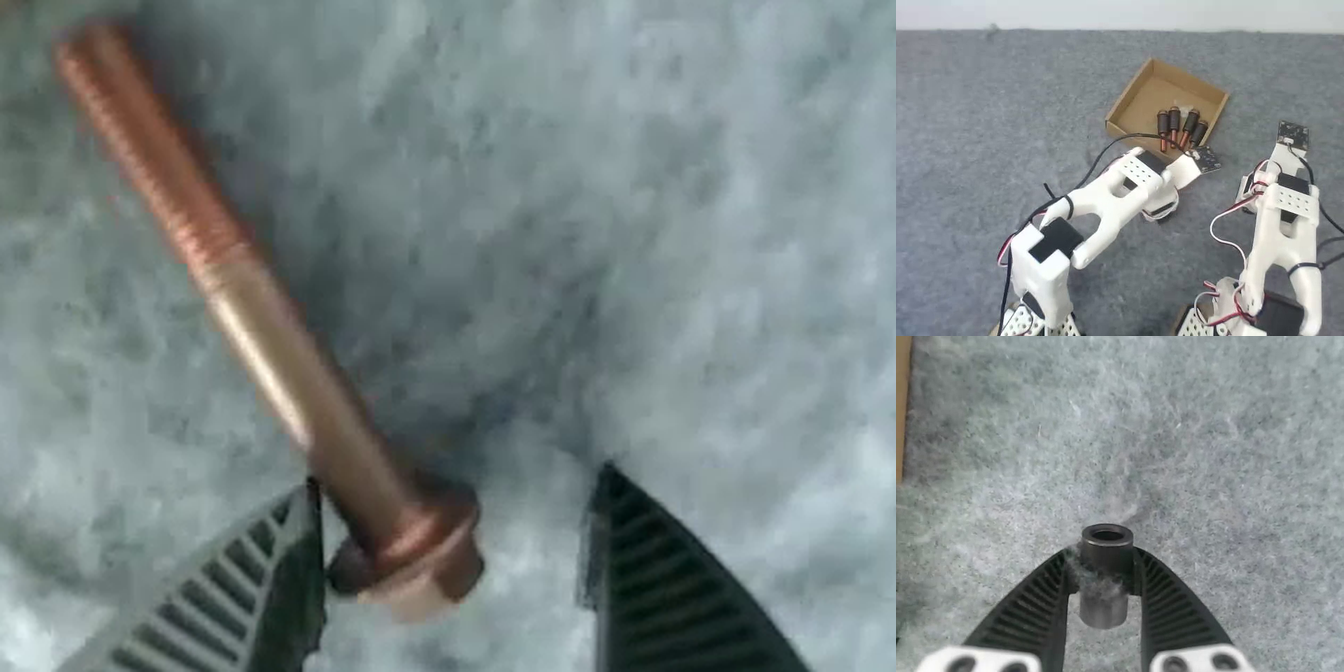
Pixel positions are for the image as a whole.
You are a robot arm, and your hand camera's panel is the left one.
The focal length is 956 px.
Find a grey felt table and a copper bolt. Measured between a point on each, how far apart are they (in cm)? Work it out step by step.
Grey felt table: pixel (809, 209), depth: about 10.8 cm
Copper bolt: pixel (258, 326), depth: about 10.8 cm
Offset in the image plane: about 6.3 cm
Depth offset = 10.8 - 10.8 = 0.0 cm
Total distance = sqrt(offset in the image plane^2 + depth offset^2) = sqrt(6.3^2 + 0.0^2) = 6.3 cm
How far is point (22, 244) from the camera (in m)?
0.110
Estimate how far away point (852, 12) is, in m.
0.100
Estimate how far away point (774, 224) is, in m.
0.109
